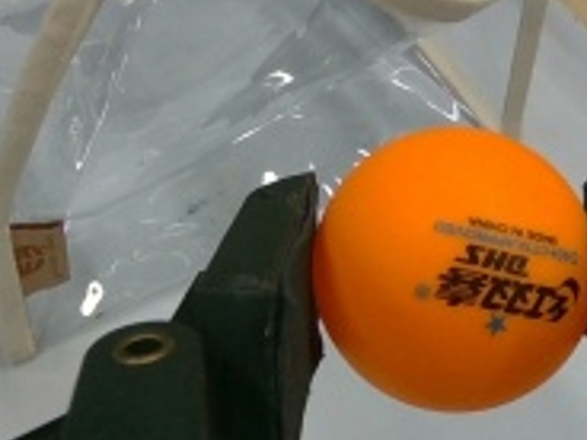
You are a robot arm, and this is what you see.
**Question:** Give the pixel coordinates of the orange ball. Answer in JSON.
**Answer:** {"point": [454, 269]}

**Question:** how far is it the point at <486, 253> to the point at <186, 145>
[cm] Answer in JSON.
**Answer:** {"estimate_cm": 29.0}

